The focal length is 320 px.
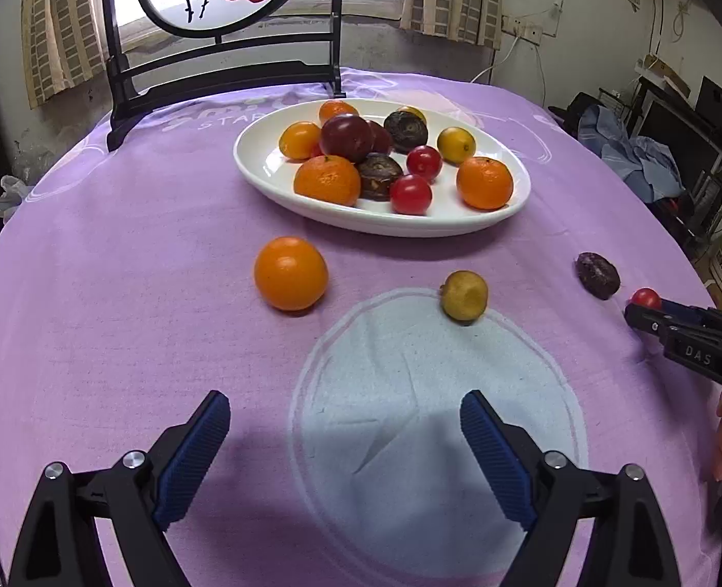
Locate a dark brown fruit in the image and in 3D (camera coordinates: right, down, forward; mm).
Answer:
[597,274], at (181, -17, 191)

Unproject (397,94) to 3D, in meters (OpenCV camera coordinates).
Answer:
(0.060, -0.303, 0.411)

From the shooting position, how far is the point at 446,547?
0.318 ft

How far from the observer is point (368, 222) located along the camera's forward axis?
0.171 meters

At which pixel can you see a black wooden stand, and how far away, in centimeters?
(226, 75), 35.9 centimeters

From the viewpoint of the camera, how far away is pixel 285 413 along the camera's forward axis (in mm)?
133

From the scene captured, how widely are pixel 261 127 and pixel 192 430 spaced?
0.276m

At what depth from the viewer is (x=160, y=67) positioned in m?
0.692

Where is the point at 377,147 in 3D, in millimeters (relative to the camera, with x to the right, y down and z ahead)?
(14, -119, 238)

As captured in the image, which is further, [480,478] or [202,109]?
[202,109]

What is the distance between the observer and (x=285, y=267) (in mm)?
149

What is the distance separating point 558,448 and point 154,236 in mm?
295

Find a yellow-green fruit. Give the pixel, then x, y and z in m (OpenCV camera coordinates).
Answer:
[464,295], at (0.054, 0.001, 0.160)

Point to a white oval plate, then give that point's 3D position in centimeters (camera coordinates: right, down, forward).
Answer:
(451,221), at (5.1, -4.0, 16.9)

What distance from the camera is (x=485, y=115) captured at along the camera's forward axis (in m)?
0.399

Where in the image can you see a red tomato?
(645, 299)

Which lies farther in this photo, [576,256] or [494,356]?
[576,256]

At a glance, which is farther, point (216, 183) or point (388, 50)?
point (388, 50)

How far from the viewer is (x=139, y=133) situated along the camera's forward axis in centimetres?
33.9

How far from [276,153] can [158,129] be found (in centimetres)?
24.6

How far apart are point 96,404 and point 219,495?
3.44 inches

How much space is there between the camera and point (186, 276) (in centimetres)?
17.7
